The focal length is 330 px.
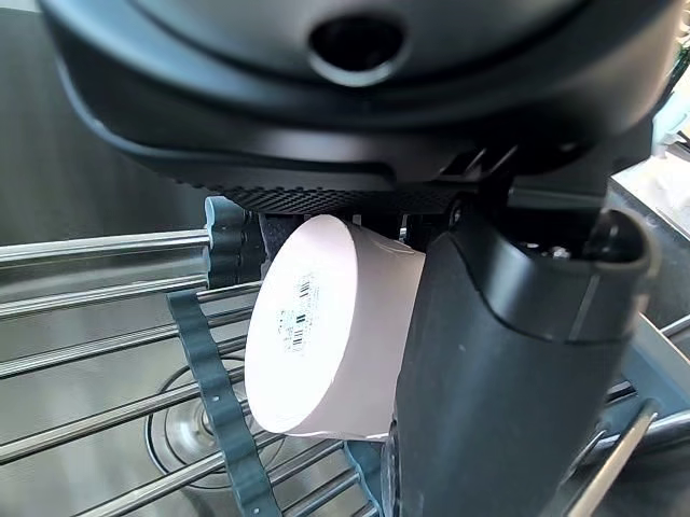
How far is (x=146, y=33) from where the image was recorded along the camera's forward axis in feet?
0.132

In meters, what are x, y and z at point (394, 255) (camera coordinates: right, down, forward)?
(0.010, -0.005, 0.094)

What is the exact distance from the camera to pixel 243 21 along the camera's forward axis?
39mm

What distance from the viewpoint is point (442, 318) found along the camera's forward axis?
6.6 centimetres

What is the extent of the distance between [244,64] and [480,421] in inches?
2.89

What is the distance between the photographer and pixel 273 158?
57mm

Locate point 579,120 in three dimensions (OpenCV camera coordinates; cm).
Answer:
(3.3, -2.3, 4.9)

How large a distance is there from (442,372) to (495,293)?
21 millimetres

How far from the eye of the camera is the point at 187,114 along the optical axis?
50 millimetres

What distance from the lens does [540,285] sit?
5.3 centimetres

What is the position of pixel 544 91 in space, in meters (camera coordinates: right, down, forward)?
(0.026, -0.025, 0.045)

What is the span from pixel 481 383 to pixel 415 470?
3.2 centimetres

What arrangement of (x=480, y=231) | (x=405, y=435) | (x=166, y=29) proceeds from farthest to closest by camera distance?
1. (x=405, y=435)
2. (x=480, y=231)
3. (x=166, y=29)

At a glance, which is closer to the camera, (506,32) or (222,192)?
(506,32)

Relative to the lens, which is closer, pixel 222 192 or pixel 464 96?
pixel 464 96

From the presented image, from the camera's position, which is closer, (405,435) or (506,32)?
(506,32)

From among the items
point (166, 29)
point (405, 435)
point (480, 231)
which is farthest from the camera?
point (405, 435)

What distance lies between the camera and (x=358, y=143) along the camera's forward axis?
54 mm

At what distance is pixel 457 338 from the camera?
0.208 feet

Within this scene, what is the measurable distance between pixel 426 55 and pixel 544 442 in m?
0.071

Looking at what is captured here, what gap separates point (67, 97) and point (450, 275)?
0.875 ft

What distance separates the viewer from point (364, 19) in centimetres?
3.9
